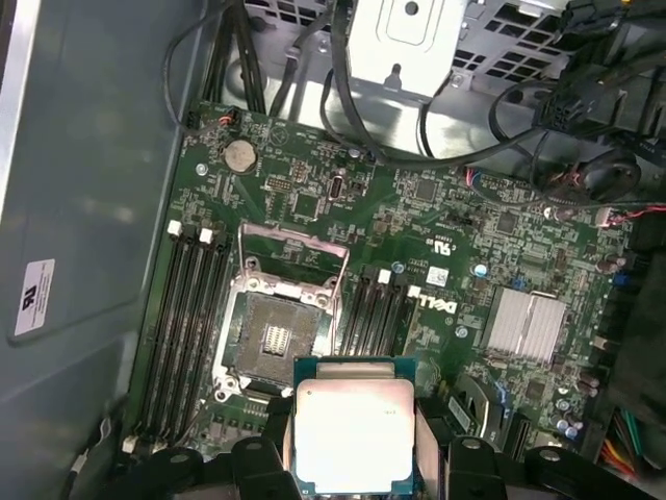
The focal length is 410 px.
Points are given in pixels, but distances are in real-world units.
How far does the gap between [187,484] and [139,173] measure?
0.602ft

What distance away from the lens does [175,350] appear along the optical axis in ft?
0.920

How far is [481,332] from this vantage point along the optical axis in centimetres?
28.2

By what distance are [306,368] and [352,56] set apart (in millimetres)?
137

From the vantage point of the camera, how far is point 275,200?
0.274m

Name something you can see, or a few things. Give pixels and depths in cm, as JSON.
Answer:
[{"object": "open socket", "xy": [276, 342], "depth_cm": 27.9}, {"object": "cpu", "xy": [353, 435], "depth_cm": 14.4}]

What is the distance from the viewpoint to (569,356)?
284 mm

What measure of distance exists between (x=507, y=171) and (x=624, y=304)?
0.386 ft

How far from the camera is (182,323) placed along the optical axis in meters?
0.279

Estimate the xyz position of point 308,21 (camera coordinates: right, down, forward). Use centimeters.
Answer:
(-1.6, -15.0, 26.2)

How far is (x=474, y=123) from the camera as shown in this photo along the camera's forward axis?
0.284m

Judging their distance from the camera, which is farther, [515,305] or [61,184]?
[515,305]

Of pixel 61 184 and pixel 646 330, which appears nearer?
pixel 61 184

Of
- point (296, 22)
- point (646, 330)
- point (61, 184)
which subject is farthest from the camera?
point (296, 22)

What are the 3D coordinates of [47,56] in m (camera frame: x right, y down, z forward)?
(-0.094, -0.065, 0.133)

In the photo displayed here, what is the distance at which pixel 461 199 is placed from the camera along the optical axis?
27.5cm

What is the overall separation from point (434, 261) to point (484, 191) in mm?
58

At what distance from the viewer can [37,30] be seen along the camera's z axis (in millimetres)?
125
